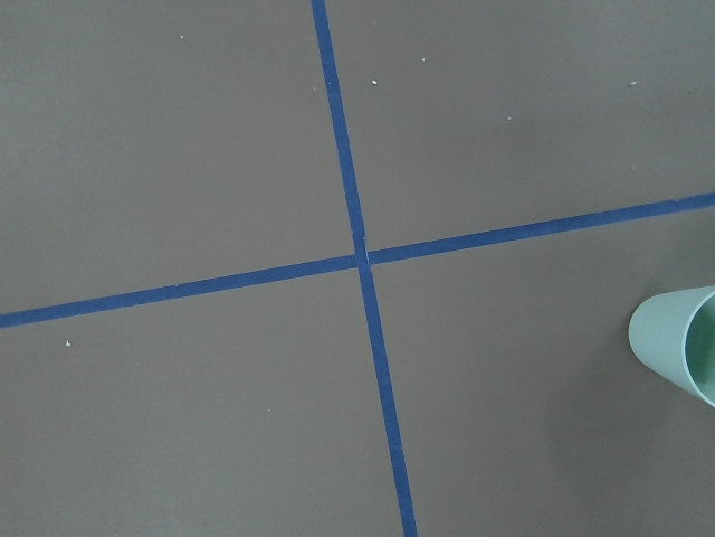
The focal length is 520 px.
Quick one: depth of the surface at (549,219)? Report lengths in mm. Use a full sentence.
The z-distance from the camera to the surface at (549,219) is 374 millimeters.

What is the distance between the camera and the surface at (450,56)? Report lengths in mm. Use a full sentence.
The depth of the surface at (450,56) is 372 millimeters.

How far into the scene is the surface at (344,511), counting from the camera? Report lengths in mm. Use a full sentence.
From the lens, the surface at (344,511) is about 379 millimeters away.

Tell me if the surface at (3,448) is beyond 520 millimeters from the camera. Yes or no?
No

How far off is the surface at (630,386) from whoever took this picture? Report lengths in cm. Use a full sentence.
The surface at (630,386) is at a depth of 37.7 centimeters.

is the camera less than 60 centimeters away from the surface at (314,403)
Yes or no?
Yes

